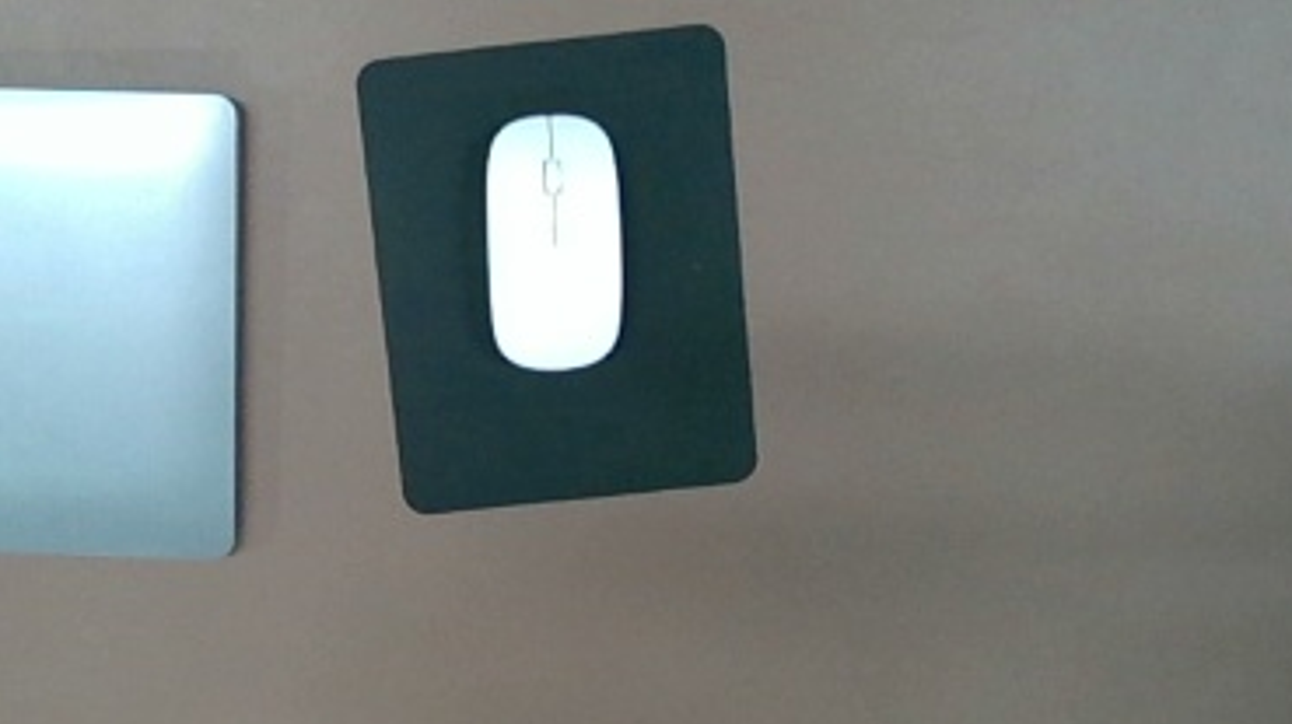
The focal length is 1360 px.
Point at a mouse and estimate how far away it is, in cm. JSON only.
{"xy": [551, 173], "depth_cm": 58.9}
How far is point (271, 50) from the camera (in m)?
0.601
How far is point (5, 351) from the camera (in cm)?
61.5
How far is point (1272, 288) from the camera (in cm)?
61.3
